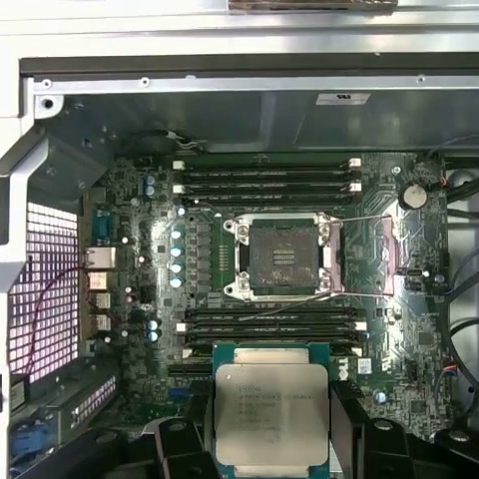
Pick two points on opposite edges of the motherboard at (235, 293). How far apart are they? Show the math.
Physical span ≈ 28.7 cm
Edges: (88, 293), (426, 295)
Apparent span = √((426 − 88)² + (295 − 293)²) = 338 px
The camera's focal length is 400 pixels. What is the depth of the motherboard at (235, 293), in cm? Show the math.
Depth = focal length × physical span / apparent span = 400 × 28.7 / 338 = 34.0 cm
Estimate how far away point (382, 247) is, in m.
0.343
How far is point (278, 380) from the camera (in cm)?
14.6
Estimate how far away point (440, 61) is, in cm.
19.6
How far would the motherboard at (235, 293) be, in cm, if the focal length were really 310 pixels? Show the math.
Depth = focal length × physical span / apparent span = 310 × 28.7 / 338 = 26.3 cm
